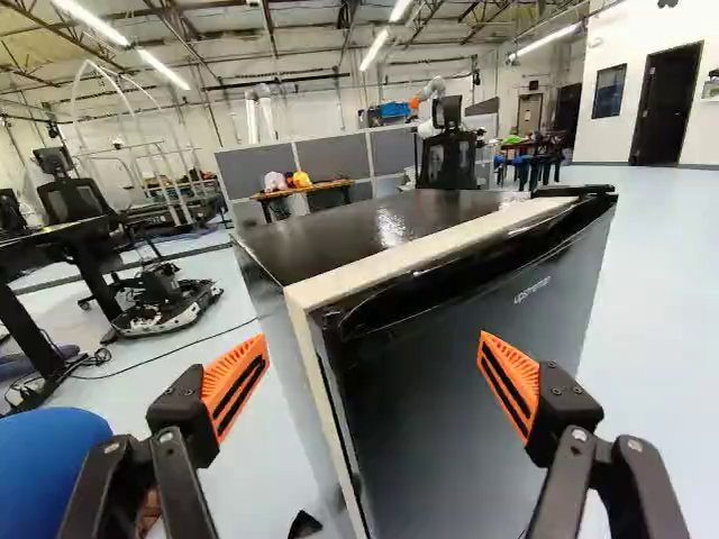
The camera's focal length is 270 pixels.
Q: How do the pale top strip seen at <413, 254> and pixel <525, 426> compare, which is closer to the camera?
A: Pixel <525, 426>.
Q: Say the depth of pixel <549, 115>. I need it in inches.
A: Around 274.4 inches.
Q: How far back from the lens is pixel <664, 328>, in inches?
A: Around 48.5 inches.
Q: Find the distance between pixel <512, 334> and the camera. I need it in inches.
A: Around 11.5 inches.
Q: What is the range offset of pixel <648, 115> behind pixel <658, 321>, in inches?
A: Around 141.9 inches.
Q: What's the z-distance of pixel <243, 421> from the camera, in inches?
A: Around 41.8 inches.
